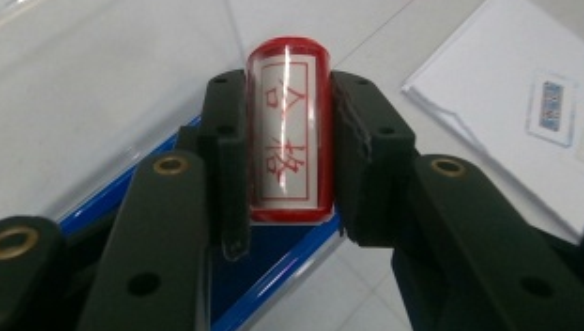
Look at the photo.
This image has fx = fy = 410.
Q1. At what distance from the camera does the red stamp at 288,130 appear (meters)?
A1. 0.10

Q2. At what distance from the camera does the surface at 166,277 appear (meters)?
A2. 0.05

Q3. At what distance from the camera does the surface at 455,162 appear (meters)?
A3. 0.08

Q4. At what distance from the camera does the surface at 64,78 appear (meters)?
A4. 0.20

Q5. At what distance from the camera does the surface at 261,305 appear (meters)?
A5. 0.17

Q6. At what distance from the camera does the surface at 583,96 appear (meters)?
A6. 0.24

